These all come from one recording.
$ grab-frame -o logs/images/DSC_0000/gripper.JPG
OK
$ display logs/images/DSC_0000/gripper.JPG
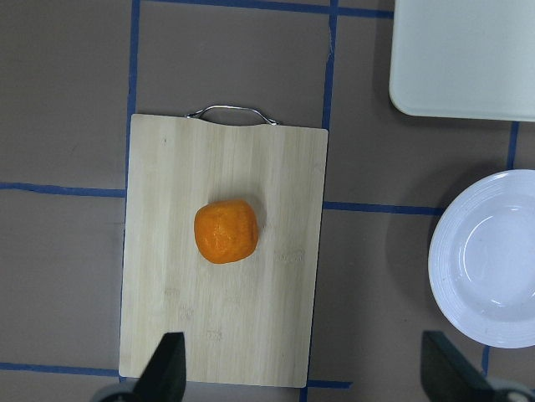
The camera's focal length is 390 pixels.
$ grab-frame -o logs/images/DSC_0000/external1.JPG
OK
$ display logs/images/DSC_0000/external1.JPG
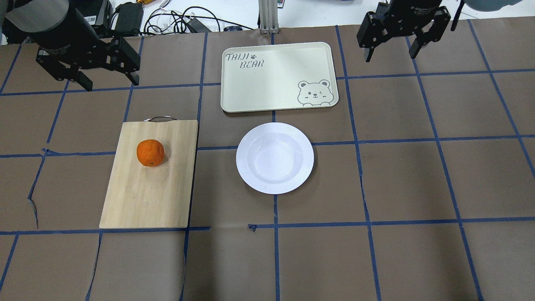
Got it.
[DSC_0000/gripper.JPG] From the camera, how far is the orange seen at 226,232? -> 41.6 cm
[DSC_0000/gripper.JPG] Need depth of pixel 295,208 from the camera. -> 48.7 cm
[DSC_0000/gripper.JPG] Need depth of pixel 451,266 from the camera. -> 48.3 cm
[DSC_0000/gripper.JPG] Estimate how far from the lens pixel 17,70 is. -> 47.4 cm
